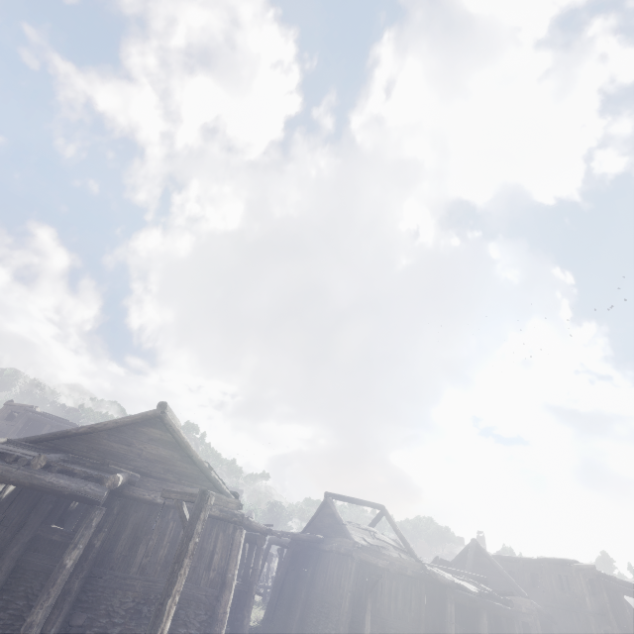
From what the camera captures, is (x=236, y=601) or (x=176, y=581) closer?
(x=176, y=581)

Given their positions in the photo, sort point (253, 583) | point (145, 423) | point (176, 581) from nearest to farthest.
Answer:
point (176, 581)
point (145, 423)
point (253, 583)

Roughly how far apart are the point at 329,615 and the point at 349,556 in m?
3.01

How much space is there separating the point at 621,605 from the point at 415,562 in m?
18.9

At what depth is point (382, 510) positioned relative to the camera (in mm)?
24906

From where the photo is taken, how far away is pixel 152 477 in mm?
12656

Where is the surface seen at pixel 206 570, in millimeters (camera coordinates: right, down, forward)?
(-4032, 9238, 11570)

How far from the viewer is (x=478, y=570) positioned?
2575 cm

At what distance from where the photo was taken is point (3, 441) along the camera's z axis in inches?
449

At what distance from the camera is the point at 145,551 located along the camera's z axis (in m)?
11.3

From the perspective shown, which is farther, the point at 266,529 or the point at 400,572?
the point at 400,572

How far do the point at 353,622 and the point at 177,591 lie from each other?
51.1 ft

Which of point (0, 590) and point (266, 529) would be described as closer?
point (0, 590)

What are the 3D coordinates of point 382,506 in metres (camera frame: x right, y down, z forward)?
(5.18, 14.92, 24.94)

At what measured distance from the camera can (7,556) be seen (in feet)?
32.2

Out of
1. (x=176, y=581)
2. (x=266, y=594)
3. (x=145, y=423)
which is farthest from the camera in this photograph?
(x=266, y=594)

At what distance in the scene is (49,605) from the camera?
329 inches

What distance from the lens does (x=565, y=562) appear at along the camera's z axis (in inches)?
977

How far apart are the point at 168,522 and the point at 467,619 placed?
1985 centimetres

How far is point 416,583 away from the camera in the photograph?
19281 millimetres

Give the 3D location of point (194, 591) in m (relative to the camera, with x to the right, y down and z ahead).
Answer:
(-4.29, 9.64, 11.12)

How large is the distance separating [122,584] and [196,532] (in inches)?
257

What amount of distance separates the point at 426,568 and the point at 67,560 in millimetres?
19287
